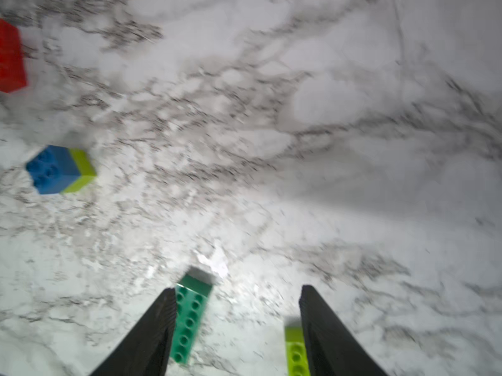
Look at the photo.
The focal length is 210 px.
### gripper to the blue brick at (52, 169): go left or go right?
Left.

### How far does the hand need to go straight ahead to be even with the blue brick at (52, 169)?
0.113 m.

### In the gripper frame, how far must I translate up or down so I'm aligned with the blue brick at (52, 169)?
Up by 0.012 m.

